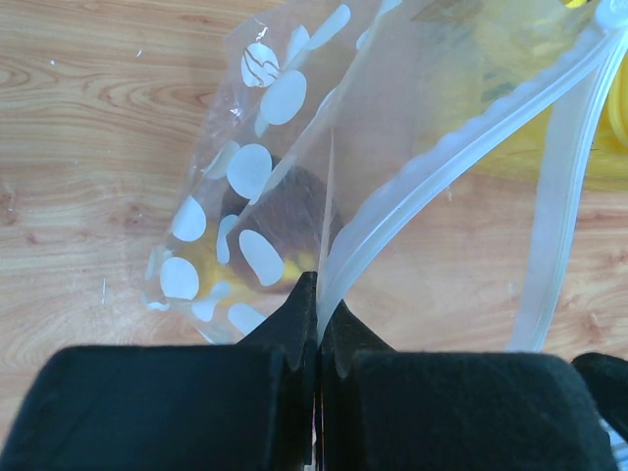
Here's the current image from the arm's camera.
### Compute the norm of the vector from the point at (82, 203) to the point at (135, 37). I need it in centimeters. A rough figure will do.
about 14 centimeters

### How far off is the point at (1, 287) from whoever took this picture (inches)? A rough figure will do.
about 11 inches

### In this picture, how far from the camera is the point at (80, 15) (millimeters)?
about 301 millimeters

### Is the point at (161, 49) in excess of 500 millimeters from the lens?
no

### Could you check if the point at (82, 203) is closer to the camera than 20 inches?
yes

